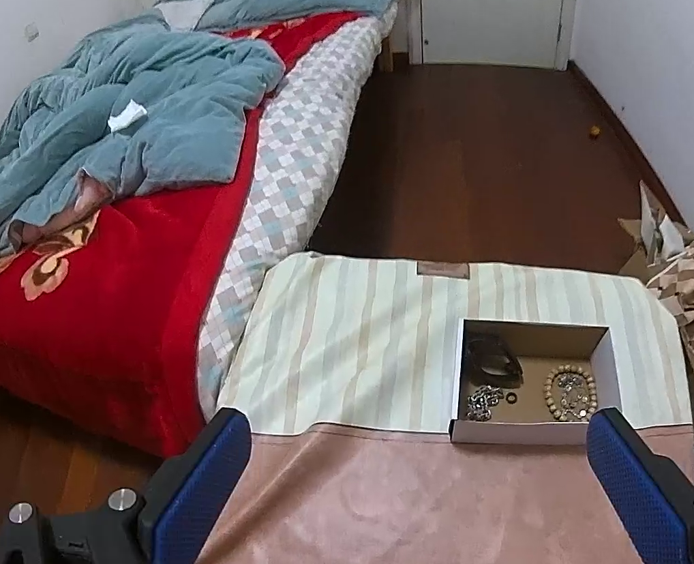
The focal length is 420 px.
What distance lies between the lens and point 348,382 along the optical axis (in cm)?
48.2

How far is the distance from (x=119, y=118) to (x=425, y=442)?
0.892 metres

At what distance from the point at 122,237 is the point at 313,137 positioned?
0.440 m

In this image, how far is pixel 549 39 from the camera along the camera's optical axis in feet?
6.228

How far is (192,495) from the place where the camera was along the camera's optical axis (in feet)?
0.268

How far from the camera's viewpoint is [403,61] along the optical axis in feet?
7.227

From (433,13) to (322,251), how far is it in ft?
5.297

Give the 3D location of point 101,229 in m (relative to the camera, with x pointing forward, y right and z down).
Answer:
(0.699, -0.476, -0.100)

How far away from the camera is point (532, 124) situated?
163.2 centimetres

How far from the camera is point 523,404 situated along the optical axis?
0.437 metres

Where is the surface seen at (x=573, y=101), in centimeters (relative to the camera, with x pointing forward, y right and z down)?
(176.3, 112.1, -94.4)

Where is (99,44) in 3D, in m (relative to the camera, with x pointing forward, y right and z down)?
(1.054, -0.868, -0.777)

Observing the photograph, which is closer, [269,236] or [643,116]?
[269,236]

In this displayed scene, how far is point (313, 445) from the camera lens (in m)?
0.427

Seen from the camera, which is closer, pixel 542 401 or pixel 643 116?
pixel 542 401

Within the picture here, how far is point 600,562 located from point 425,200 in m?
1.215

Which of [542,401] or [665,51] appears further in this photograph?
[665,51]

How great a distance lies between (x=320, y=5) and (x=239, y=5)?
492mm

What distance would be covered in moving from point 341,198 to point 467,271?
92.3 cm

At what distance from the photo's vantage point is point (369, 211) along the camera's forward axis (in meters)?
1.372

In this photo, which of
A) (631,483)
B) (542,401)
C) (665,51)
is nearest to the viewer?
(631,483)

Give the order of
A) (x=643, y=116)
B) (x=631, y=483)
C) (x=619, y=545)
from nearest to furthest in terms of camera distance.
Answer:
(x=631, y=483)
(x=619, y=545)
(x=643, y=116)

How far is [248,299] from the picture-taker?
23.20 inches
